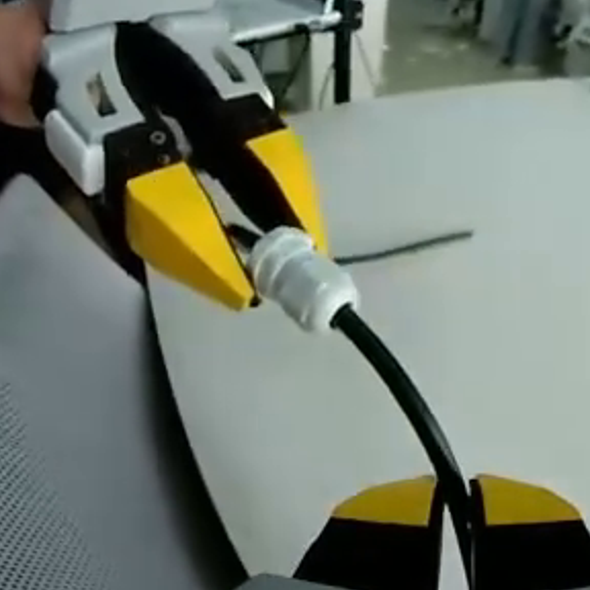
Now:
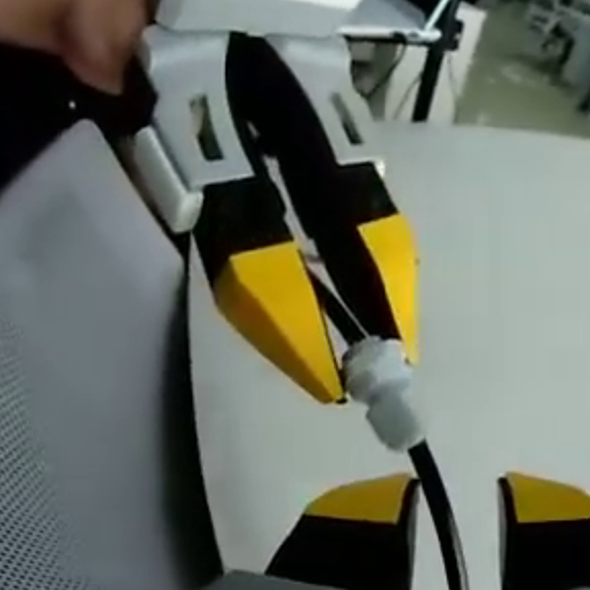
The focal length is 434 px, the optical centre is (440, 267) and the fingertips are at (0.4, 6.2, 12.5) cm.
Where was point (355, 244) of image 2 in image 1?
[246, 157]
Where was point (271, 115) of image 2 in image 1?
[158, 75]
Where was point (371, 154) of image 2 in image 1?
[256, 88]
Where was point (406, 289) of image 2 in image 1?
[303, 189]
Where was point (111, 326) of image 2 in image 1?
[86, 357]
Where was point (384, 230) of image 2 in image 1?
[273, 141]
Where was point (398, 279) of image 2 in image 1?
[293, 179]
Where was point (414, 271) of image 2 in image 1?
[311, 175]
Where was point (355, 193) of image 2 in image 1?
[241, 117]
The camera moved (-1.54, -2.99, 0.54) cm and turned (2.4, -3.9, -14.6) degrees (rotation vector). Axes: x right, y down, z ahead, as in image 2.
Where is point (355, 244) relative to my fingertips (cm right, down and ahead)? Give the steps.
Match in image 1: (246, 157)
Lens distortion: too large to triangulate
Estimated depth ≈ 13.1 cm
Right of the camera = (x - centre x) × depth / focal length = (355 - 440) × 13.1 / 434 = -2.6 cm
Down from the camera = (y - centre y) × depth / focal length = (244 - 267) × 13.1 / 434 = -0.7 cm
Offset = (right, down, depth) - fingertips = (-2.6, -0.7, 13.1) - (0.4, 6.2, 12.5) = (-3.0, -6.9, 0.6) cm
Would closing now pinch that exact spot? no
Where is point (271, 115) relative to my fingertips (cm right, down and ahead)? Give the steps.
Match in image 1: (158, 75)
Lens distortion: too large to triangulate
Estimated depth ≈ 14.4 cm
Right of the camera ≈ -6.2 cm
Down from the camera ≈ -5.6 cm
Offset = (right, down, depth) - fingertips = (-6.2, -5.6, 14.4) - (0.4, 6.2, 12.5) = (-6.6, -11.8, 1.9) cm
Would closing now pinch that exact spot? no
